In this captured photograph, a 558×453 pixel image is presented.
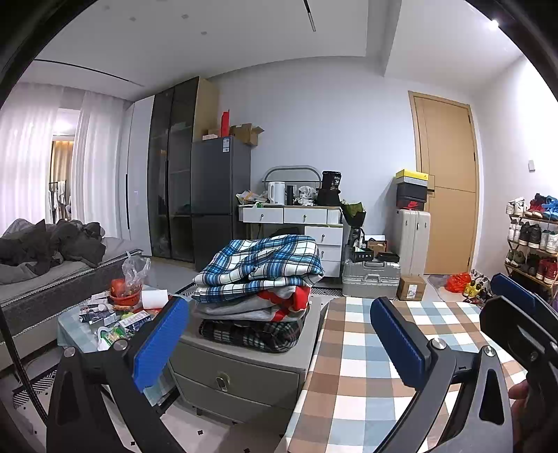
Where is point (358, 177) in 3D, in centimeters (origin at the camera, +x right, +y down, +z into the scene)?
(81.0, -58.9, 197.4)

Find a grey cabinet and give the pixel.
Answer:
(241, 376)

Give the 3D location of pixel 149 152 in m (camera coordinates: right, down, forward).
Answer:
(-1.461, -0.971, 1.995)

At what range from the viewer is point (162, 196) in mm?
2043

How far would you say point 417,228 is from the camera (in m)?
1.490

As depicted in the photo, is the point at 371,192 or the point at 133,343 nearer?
the point at 133,343

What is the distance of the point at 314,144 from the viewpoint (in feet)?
6.640

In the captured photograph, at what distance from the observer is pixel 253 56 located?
5.906 feet

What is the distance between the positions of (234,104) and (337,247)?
1.973m

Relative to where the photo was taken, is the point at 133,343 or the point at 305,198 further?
the point at 305,198

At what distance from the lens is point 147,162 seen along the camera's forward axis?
200.7cm

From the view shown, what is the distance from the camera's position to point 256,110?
6.864ft

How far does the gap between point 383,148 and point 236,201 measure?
1.563 m

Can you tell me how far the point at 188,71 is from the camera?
184.3cm

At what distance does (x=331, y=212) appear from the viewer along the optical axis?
1731 millimetres

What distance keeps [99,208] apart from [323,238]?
2518 mm

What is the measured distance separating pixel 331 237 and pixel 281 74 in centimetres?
190.3
